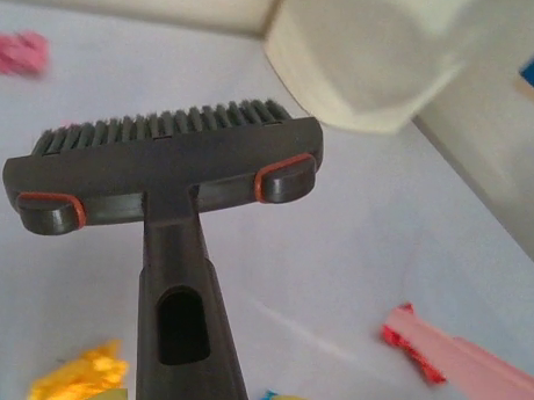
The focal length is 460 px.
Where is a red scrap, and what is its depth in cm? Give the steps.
Position in the image: (20, 52)
Opposite edges: (13, 35), (13, 72)
Apparent span = 72 − 35 = 37 px
Actual span ≈ 3.2 cm
Depth = focal length × actual span ÷ apparent span = 460 × 3.2 ÷ 37 = 39.8 cm
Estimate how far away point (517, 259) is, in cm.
58.4
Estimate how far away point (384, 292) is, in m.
0.44
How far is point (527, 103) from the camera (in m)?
0.64
